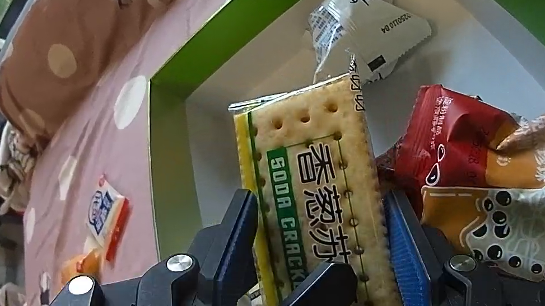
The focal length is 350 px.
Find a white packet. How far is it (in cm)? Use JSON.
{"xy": [366, 34], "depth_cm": 18.4}
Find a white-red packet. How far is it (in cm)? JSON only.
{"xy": [108, 210], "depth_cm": 31.0}
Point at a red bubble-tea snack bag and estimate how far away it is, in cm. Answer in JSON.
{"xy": [517, 174], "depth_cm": 9.1}
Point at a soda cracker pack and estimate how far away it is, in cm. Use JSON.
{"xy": [321, 174], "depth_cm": 11.9}
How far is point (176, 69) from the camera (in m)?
0.230
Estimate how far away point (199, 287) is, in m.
0.074
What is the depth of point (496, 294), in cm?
6.4
